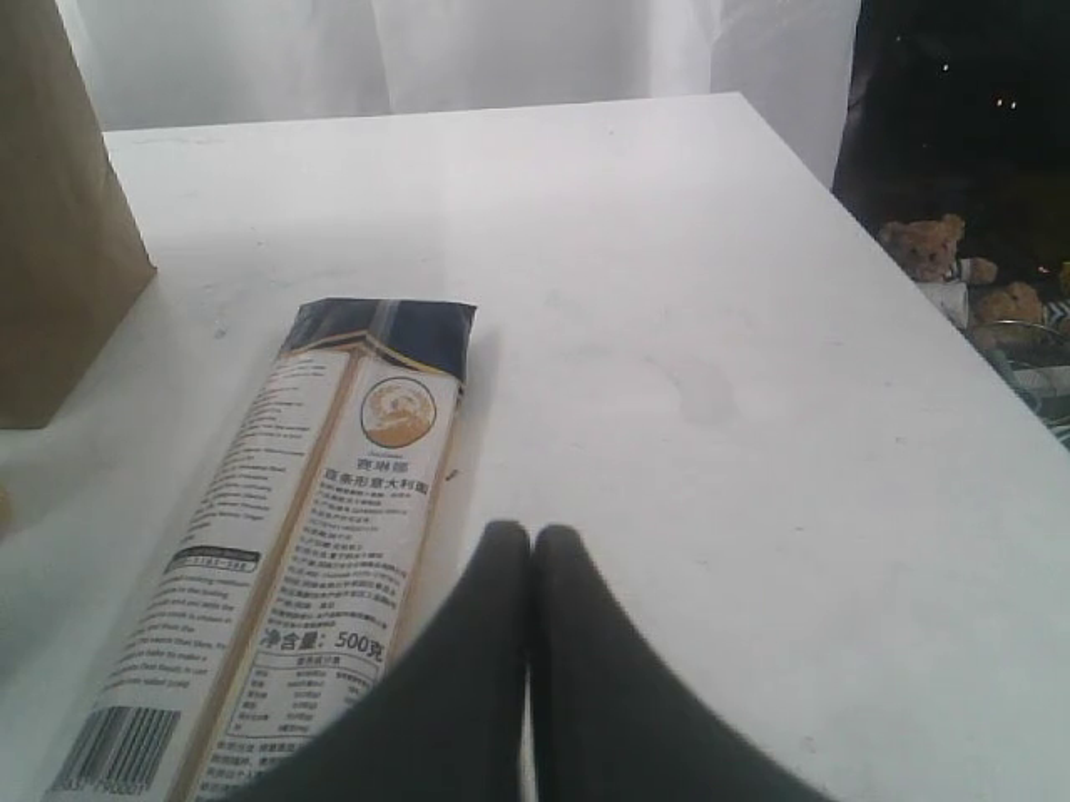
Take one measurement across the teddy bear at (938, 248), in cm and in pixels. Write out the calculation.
True size ≈ 10.3 cm
Endpoints: (938, 221), (938, 281)
Size in pixels = 281 - 221 = 60 px
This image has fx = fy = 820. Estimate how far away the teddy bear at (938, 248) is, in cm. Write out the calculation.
Distance = focal length × true size / size in pixels = 820 × 10.3 / 60 = 140.8 cm
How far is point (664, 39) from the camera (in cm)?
74.4
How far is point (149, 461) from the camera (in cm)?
35.6
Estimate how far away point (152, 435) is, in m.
0.370
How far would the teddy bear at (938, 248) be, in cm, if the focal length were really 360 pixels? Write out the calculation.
Distance = focal length × true size / size in pixels = 360 × 10.3 / 60 = 61.8 cm
